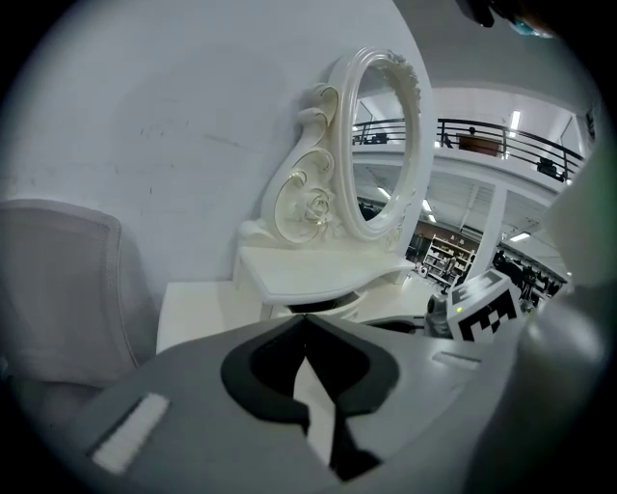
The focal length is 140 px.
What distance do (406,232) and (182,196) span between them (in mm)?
1025

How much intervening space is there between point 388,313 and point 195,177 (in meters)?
0.494

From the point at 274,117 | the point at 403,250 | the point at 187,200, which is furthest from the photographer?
the point at 403,250

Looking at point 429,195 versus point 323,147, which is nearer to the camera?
point 323,147

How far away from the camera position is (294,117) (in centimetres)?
22.6

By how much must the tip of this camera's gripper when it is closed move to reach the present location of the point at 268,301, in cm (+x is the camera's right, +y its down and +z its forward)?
(-4.6, 0.4, 3.0)

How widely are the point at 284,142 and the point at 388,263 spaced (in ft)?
1.482

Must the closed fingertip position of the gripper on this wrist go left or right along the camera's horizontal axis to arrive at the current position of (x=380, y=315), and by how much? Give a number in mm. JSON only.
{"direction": "right", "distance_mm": 170}

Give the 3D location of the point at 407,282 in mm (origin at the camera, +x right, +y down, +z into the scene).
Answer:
(487, 179, 604)

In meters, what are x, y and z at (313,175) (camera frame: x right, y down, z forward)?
(0.015, -0.131, 0.255)

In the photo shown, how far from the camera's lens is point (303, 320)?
98 millimetres

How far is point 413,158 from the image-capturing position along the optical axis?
19.85 inches

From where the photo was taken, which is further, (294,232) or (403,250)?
(403,250)

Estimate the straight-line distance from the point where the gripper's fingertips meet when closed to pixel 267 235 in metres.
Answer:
0.167

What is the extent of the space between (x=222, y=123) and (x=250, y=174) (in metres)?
0.098

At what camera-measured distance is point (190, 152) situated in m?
0.162

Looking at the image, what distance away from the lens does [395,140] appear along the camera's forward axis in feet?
9.369

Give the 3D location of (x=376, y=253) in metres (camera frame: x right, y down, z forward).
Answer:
(0.283, 0.033, 0.548)

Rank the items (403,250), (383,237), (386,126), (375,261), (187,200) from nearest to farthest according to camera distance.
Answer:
(187,200) → (375,261) → (383,237) → (403,250) → (386,126)

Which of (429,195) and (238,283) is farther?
(429,195)

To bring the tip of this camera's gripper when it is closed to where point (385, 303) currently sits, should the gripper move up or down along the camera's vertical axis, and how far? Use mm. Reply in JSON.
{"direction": "down", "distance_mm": 113}

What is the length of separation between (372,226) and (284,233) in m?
0.322

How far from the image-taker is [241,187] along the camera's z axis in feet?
0.749

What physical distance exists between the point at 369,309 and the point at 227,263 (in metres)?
0.338

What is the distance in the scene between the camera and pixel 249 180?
231 mm

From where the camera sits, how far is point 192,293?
206 millimetres

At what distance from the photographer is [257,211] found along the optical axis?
259 millimetres
